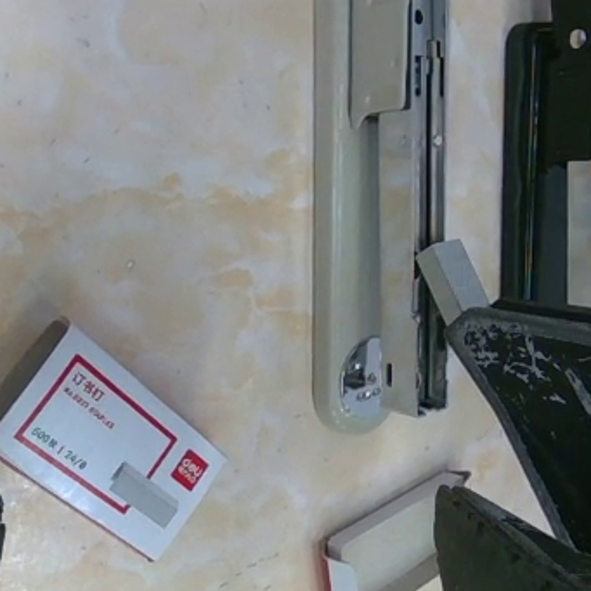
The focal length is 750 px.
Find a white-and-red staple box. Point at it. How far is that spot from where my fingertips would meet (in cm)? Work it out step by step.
Where the fingertips would meet: pixel (216, 507), depth ~ 14.9 cm
White-and-red staple box: pixel (94, 456), depth ~ 20.3 cm
Ahead = object depth - fingertip depth = 20.3 - 14.9 = 5.4 cm
Right of the fingertips ~ -3.3 cm
Down from the fingertips ~ -0.7 cm
Distance = sqrt(ahead**2 + right**2 + down**2) = sqrt(5.4**2 + (-3.3)**2 + (-0.7)**2) = 6.4 cm
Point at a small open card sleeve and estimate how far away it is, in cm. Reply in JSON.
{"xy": [389, 553], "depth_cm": 28.8}
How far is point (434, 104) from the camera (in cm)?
22.4
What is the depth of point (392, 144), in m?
0.229
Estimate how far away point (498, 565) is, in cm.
11.7
